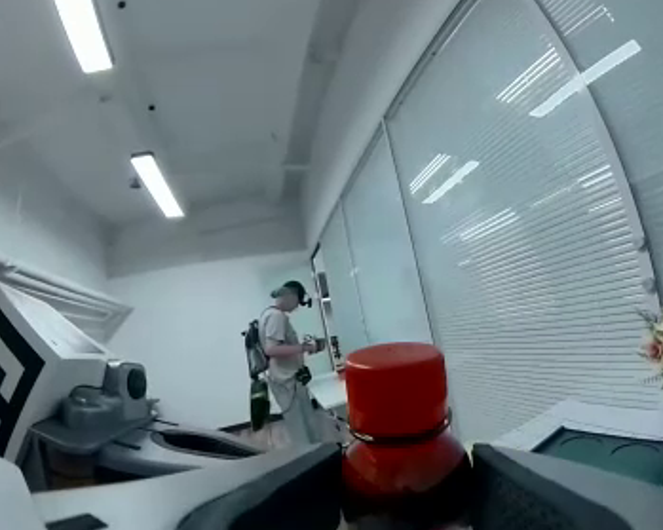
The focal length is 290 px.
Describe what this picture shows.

A gripper holds a shiny red object in a white room with glass panels and blinds, while a person wearing a cap and a backpack stands in the background.

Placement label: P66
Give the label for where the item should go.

P66

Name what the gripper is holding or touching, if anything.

a red rounded container-like object

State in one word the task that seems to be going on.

Grasping

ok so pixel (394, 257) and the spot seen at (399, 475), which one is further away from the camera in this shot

pixel (394, 257)

